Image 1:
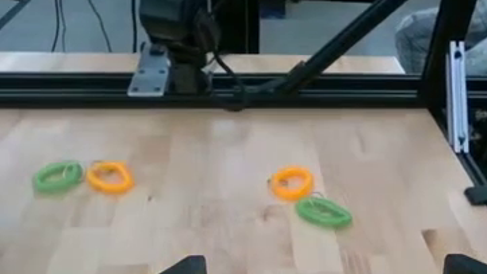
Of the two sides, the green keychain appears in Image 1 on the right.
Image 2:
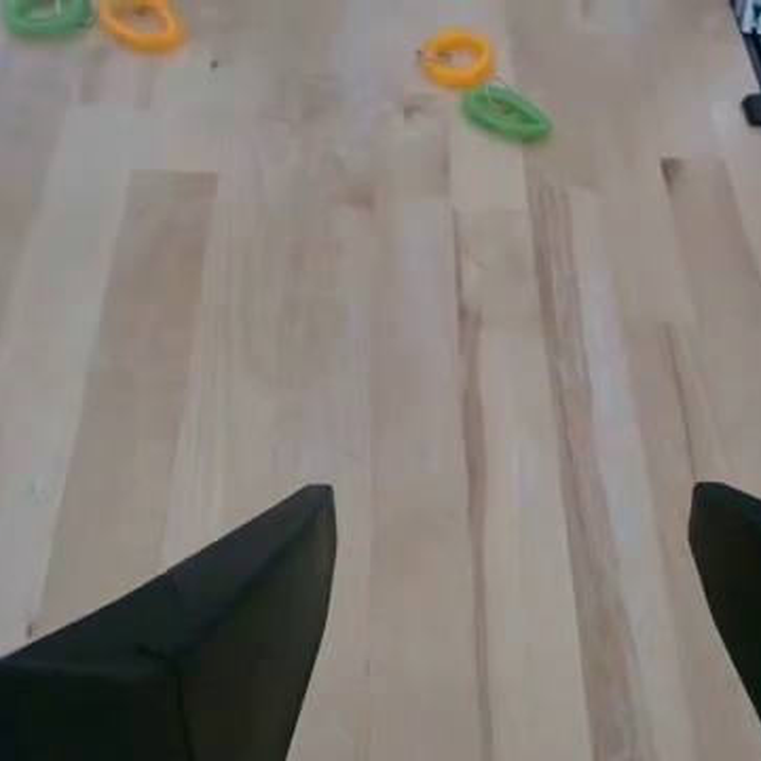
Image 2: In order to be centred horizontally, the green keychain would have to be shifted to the left.
